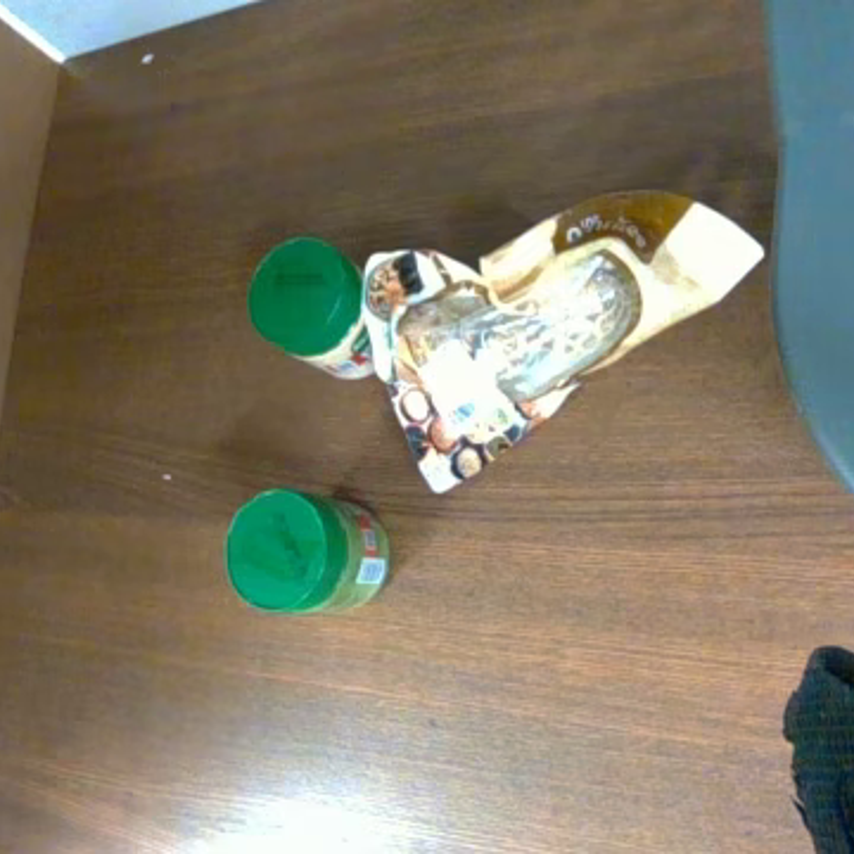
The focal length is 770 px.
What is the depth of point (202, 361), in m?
0.575
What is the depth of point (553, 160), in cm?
48.4
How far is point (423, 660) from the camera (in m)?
0.459
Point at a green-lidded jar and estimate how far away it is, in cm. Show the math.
Position in the image: (307, 544)
Endpoints: (226, 550), (387, 550)
Span in the image = 387 - 226 = 161 px
Physical span ≈ 9.4 cm
Depth = focal length × physical span / span in the image = 770 × 9.4 / 161 = 45.0 cm
